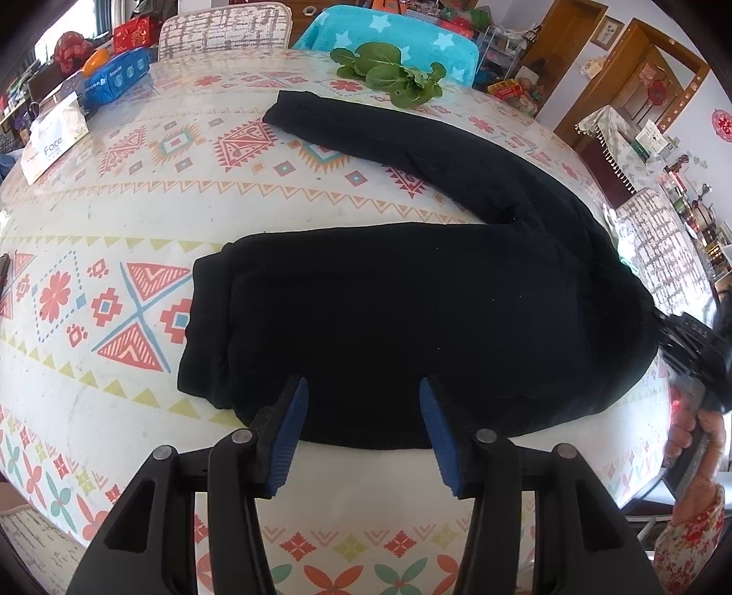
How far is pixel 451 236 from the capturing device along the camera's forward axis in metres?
0.23

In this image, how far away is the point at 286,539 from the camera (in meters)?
0.13

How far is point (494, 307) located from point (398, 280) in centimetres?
8.6

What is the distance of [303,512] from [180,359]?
5.05 inches

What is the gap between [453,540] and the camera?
14.6 centimetres

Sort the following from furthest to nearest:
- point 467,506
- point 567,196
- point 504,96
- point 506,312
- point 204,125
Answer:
point 504,96 → point 567,196 → point 204,125 → point 506,312 → point 467,506

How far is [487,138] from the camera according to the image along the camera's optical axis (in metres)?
0.38

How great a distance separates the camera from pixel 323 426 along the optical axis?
160mm

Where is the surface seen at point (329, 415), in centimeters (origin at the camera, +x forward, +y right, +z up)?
(16.3, -2.1, -6.6)

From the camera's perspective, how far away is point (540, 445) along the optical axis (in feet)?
0.62

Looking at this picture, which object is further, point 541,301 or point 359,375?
point 541,301

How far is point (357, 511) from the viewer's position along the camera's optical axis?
146 millimetres

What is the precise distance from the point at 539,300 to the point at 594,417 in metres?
0.15

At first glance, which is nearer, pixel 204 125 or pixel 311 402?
pixel 311 402

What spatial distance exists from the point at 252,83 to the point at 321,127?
217 mm

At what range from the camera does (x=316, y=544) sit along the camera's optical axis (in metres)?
0.13

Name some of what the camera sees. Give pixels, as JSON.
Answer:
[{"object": "blue package", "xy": [117, 78]}]

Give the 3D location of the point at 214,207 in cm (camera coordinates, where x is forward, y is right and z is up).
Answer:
(21.1, -13.1, 8.8)
